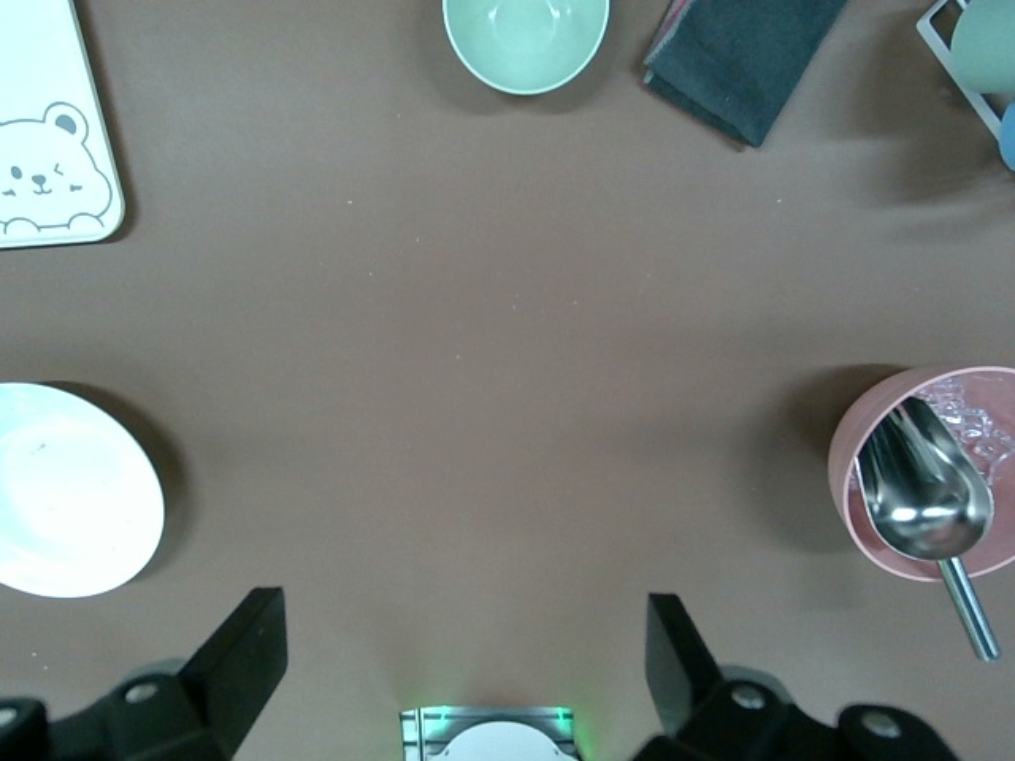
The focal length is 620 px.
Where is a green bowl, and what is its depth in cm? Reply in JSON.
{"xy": [524, 46], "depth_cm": 49.4}
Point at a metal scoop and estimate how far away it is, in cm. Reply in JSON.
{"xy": [928, 500], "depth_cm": 53.3}
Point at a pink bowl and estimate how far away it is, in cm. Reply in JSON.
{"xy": [988, 387], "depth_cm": 54.7}
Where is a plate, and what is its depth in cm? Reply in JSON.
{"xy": [83, 508], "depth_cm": 60.3}
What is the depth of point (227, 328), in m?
0.564
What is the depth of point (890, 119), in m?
0.519
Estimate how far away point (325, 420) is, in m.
0.591
